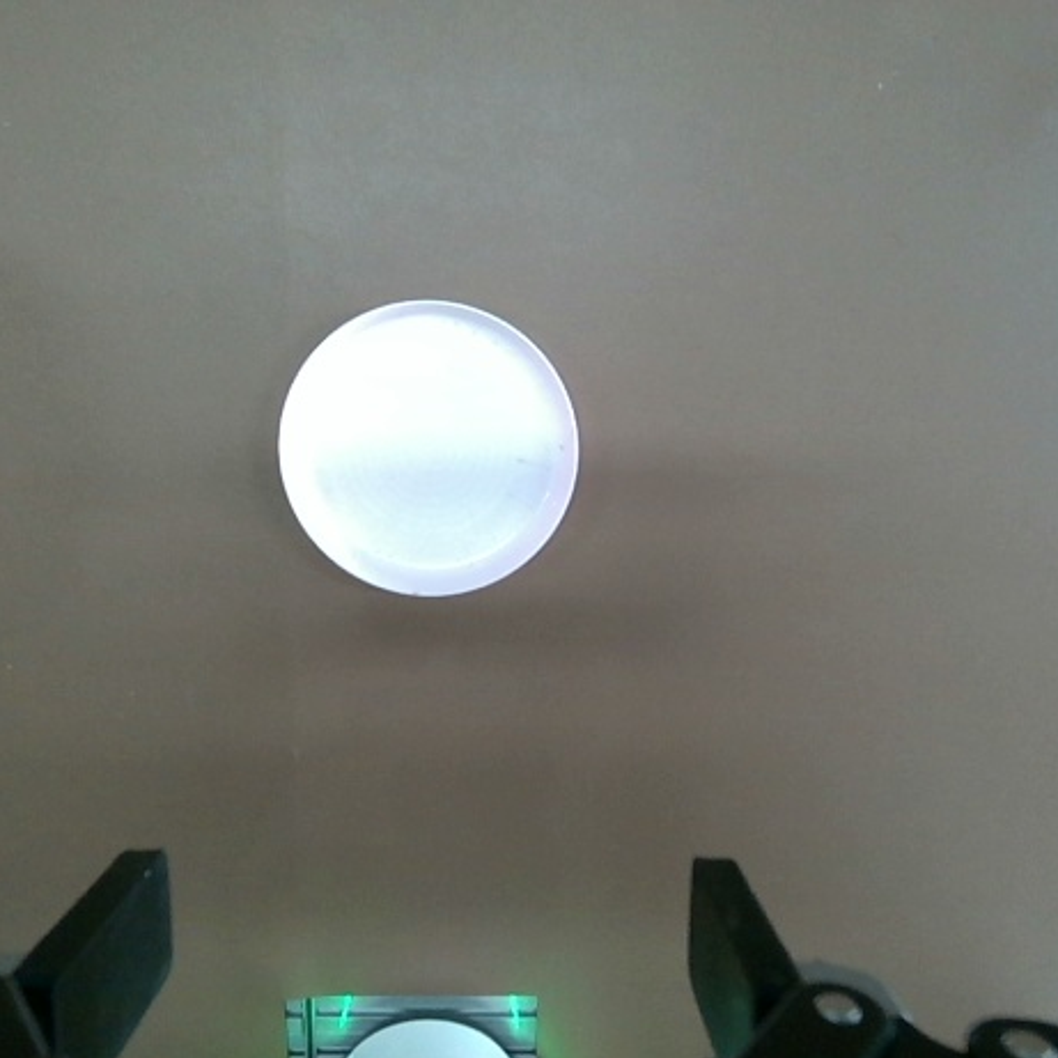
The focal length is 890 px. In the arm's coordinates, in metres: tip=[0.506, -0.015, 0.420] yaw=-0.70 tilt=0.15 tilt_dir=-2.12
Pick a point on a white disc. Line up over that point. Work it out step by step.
White disc: pixel (428, 446)
Where the gripper would land: (457, 479)
Gap right in the picture ≈ -0.018 m
Gap up in the picture ≈ 0.021 m
Picture right, in the arm's axes = (cos(yaw), sin(yaw)) = (cos(-0.70), sin(-0.70)) = (0.765, -0.644)
Picture up, in the arm's axes = (-sin(yaw), cos(yaw)) = (0.644, 0.765)
Move = gap right × picture right + gap up × picture up = -0.018 × (0.765, -0.644) + 0.021 × (0.644, 0.765) = (0.000, 0.028) m
Target = tip + move = (0.506, -0.015) + (0.000, 0.028) = (0.506, 0.013) m
Distance to move = √(0.000² + 0.028²) = 0.028 m
Lined up already (within 0.02 m)? 0.028 ≥ 0.02, so no
